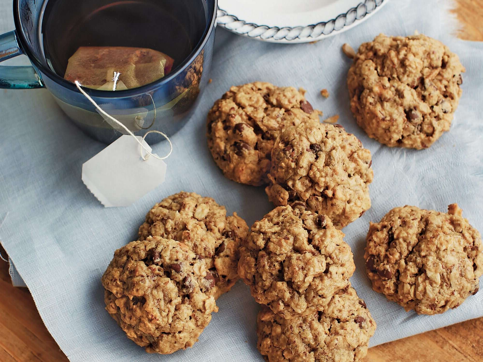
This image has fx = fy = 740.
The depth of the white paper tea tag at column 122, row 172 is 15 in.
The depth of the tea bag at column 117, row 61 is 15 in.
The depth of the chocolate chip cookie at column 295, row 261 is 14 in.
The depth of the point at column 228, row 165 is 16 in.
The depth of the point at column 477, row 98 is 17 in.
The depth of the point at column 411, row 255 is 15 in.
